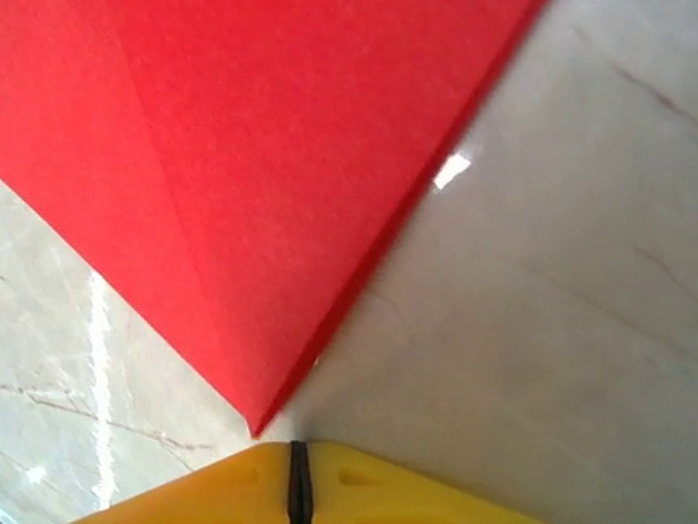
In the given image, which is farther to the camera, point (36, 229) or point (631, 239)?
point (36, 229)

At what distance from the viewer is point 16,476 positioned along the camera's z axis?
0.521 feet

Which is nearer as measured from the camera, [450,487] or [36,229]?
[450,487]

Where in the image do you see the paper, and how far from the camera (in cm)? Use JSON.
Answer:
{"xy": [234, 57], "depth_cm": 6.7}

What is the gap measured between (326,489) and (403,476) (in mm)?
10

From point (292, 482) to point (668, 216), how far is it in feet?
0.17

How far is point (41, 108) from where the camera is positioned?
8.8 cm

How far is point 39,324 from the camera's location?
0.12 meters

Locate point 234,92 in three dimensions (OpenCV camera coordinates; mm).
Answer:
(-13, -19, 69)

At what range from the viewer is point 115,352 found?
108 millimetres

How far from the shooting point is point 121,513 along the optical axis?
6.8cm

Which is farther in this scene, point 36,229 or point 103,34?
point 36,229

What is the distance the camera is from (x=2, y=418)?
147 mm

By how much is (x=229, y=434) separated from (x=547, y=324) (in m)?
0.06

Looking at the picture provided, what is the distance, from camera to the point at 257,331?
0.280ft

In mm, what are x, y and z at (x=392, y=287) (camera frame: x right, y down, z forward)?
(5, 3, 73)

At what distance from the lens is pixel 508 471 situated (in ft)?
0.25
